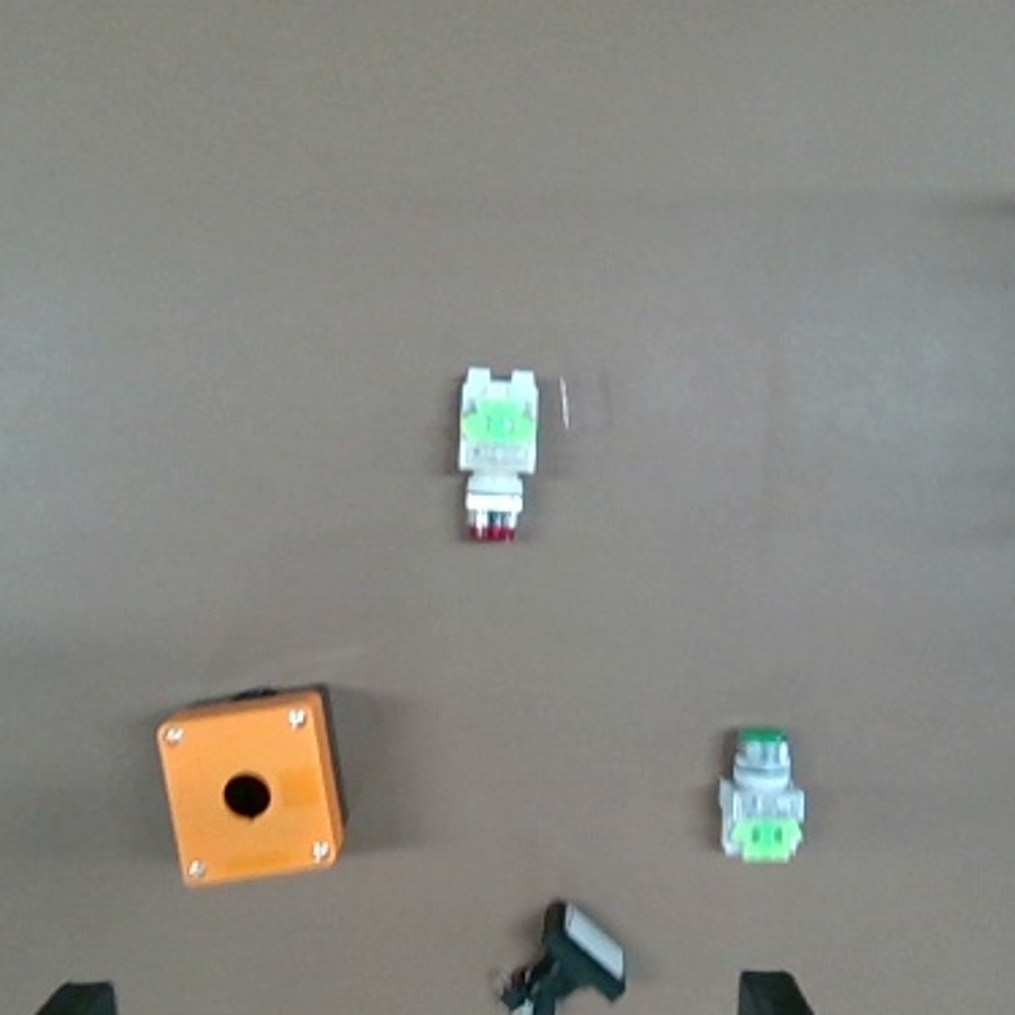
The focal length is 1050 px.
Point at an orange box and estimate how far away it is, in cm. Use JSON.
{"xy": [250, 761], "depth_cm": 47.8}
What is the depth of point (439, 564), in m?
0.536
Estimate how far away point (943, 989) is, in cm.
57.0
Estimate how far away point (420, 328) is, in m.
0.524
